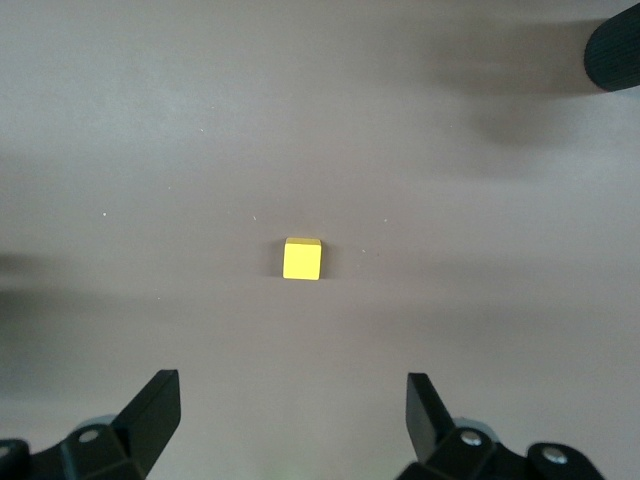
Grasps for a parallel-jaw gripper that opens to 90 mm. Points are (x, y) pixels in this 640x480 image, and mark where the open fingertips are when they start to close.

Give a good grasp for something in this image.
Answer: [[279, 254], [327, 258]]

